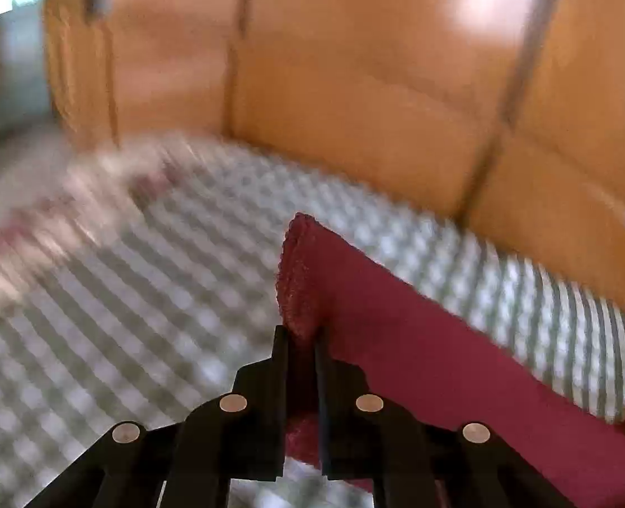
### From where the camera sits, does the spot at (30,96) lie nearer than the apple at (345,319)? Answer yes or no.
I don't see the apple anywhere in the frame.

### Where in the image do you see the green-and-white checked sheet, and how far from the camera (in centimeters)?
(89,343), 22.4 cm

